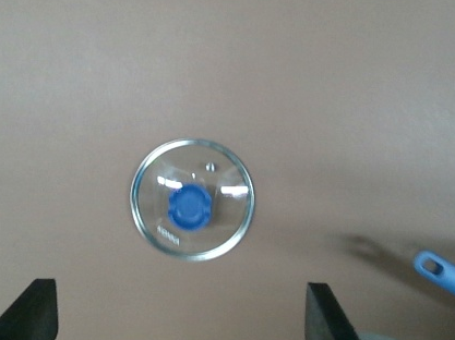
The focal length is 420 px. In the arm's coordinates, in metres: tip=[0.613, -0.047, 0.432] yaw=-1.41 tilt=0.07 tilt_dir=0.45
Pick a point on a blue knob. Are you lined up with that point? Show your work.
Blue knob: pixel (189, 202)
Where the gripper would land: (208, 185)
Offset right in the picture ≈ -0.024 m
Offset up in the picture ≈ -0.014 m
Picture right, in the arm's axes = (cos(yaw), sin(yaw)) = (cos(-1.41), sin(-1.41)) = (0.160, -0.987)
Picture up, in the arm's axes = (-sin(yaw), cos(yaw)) = (0.987, 0.160)
Move = offset right × picture right + offset up × picture up = -0.024 × (0.160, -0.987) + (-0.014) × (0.987, 0.160) = (-0.018, 0.021) m
Goal = tip + move = (0.613, -0.047) + (-0.018, 0.021) = (0.595, -0.026) m
Length of the move = √((-0.018)² + 0.021²) = 0.028 m
Lined up (within 0.02 m)? 0.028 ≥ 0.02, so no
